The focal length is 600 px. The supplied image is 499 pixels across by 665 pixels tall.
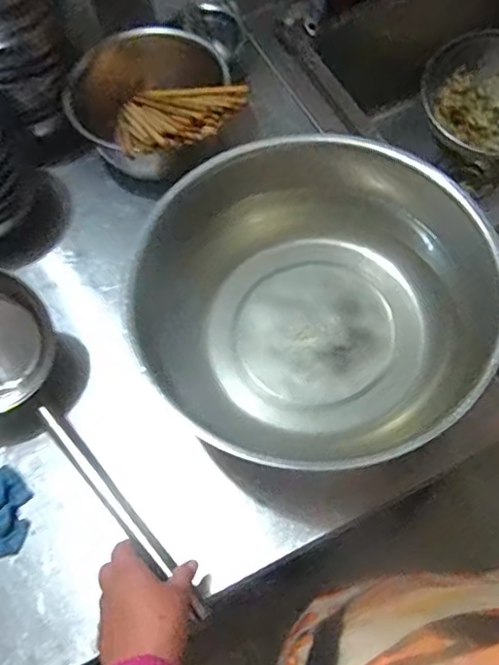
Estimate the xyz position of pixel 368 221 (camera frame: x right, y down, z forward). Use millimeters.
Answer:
(139, -128, 703)

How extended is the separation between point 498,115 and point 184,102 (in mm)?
654

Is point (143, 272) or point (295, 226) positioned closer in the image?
point (143, 272)

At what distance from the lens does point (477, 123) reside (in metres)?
1.124

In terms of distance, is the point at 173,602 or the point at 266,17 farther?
the point at 266,17

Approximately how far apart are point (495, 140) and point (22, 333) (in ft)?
2.878

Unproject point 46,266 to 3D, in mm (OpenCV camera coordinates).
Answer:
(-253, -81, 771)

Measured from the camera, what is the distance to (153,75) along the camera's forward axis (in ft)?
2.686

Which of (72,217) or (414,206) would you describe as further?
(72,217)

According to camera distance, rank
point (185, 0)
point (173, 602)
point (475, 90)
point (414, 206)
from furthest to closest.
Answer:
point (475, 90) → point (185, 0) → point (414, 206) → point (173, 602)

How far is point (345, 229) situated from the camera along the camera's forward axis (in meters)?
0.709

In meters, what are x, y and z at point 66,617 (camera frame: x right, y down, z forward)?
(-0.185, 0.289, 0.592)

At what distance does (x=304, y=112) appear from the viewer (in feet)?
2.855

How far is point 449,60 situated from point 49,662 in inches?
44.77

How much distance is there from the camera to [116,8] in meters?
0.883

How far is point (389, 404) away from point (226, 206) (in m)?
0.280

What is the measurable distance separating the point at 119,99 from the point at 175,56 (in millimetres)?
93

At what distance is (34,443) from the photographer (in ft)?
2.219

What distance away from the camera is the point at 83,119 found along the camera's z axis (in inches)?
31.13

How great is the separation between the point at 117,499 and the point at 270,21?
2.424 ft

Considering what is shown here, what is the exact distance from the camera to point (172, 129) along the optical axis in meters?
0.698

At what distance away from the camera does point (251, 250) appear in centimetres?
69.6

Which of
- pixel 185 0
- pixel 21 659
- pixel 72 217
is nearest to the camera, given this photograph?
pixel 21 659
